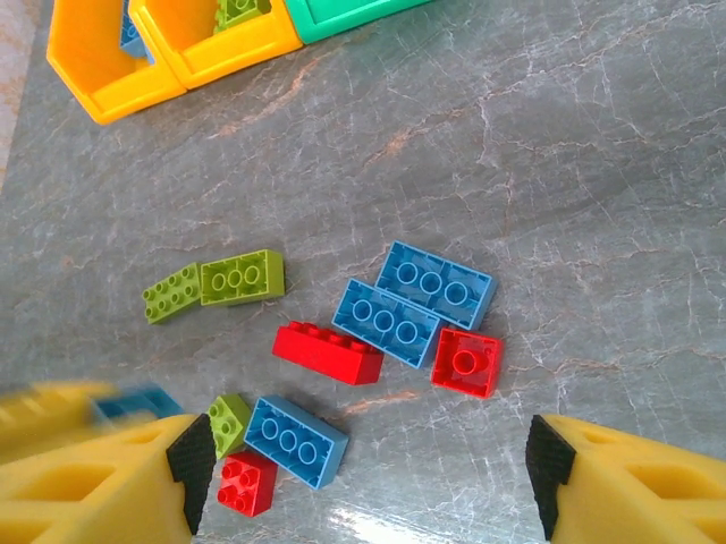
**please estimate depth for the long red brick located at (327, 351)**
approx. 26.8 cm

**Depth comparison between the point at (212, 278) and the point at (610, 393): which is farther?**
the point at (212, 278)

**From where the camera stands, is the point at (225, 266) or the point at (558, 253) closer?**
the point at (558, 253)

